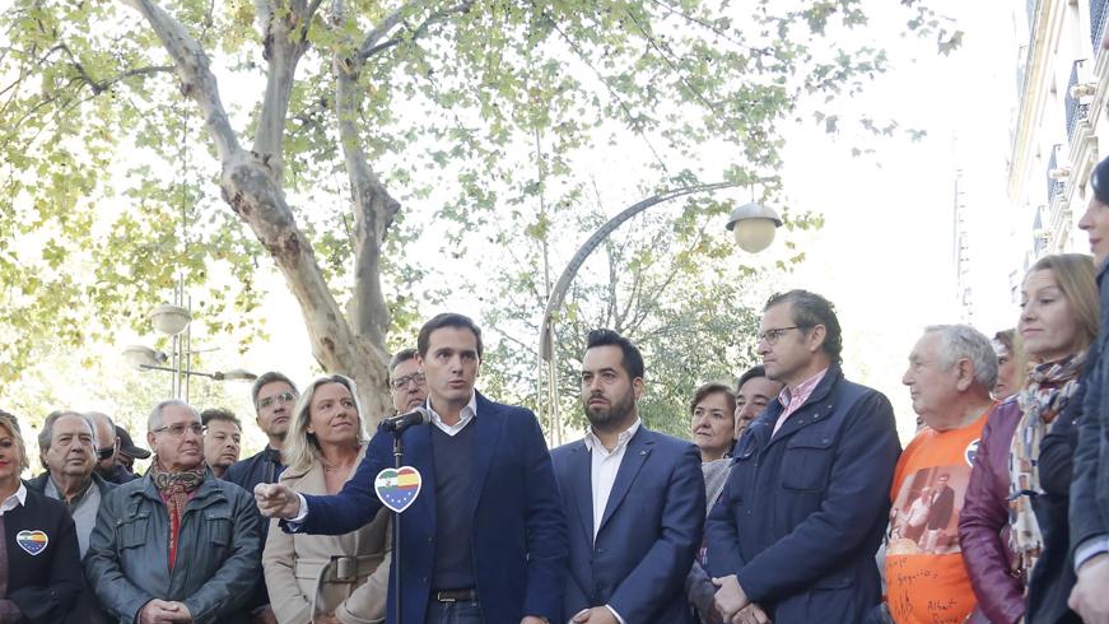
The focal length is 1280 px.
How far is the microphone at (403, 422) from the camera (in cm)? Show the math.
Opposite edges: (380, 430), (433, 411)
Physical size parallel to the image plane: about 20.8 cm
Size in the image = sqrt((433 - 380)^2 + (430 - 411)^2) = 56 px
Distance = focal length * physical size / size in the image = 1280 * 20.8 / 56 = 475.4 cm
